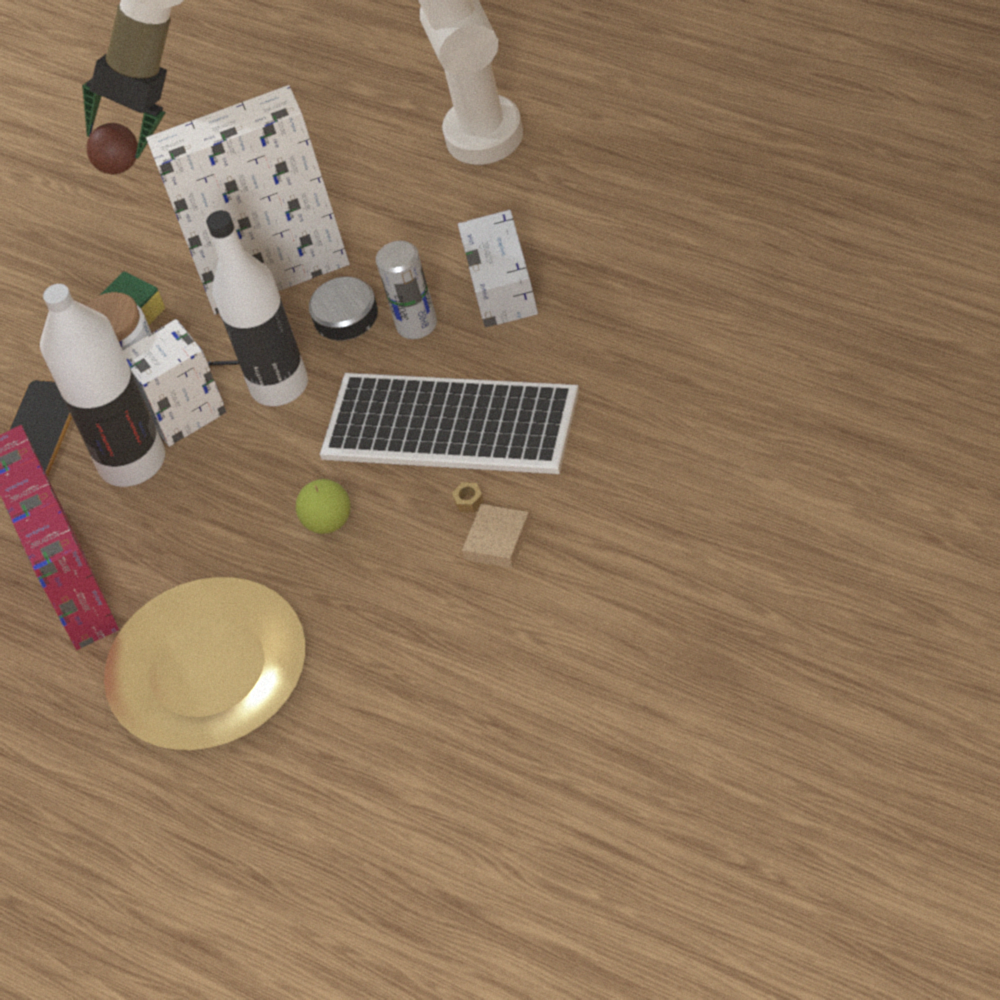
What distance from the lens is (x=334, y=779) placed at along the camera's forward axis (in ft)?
9.48

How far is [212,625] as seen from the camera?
9.989ft

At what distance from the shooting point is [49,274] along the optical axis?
11.327 ft

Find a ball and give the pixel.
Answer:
(112, 148)

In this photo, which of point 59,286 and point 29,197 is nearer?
point 59,286

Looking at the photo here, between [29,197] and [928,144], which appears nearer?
[928,144]

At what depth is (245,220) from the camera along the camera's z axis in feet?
10.67

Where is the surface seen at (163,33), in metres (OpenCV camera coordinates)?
(-0.414, -0.574, 3.173)

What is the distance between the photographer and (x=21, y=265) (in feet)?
11.39

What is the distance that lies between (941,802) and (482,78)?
1170 millimetres

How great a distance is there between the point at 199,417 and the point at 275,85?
61.0cm

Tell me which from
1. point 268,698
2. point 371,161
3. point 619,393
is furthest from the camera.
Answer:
point 371,161

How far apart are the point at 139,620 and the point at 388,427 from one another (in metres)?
0.39

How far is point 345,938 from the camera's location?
2.77 m

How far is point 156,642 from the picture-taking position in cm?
304.1

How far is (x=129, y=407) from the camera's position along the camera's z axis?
3.11 metres

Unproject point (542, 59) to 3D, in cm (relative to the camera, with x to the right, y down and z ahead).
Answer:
(5.8, -60.5, 354.4)

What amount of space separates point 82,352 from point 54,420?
0.28 m

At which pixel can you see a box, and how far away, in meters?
[174,382], 3.163 meters
